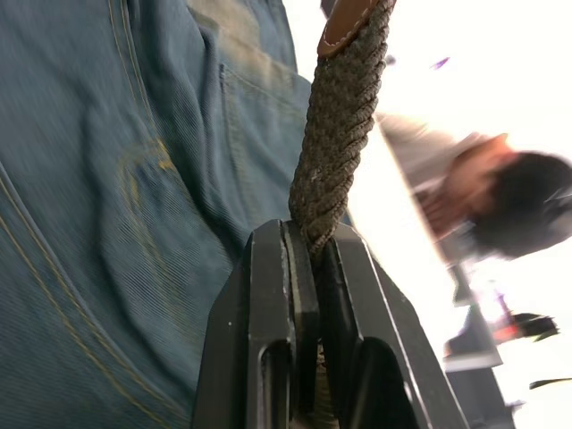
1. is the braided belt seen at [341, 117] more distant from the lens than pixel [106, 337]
No.
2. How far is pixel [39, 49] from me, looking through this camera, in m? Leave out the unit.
0.15
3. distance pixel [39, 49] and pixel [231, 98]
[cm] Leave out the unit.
11
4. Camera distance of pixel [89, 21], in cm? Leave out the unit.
18
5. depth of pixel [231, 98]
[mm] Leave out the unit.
235
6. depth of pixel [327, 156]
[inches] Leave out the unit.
3
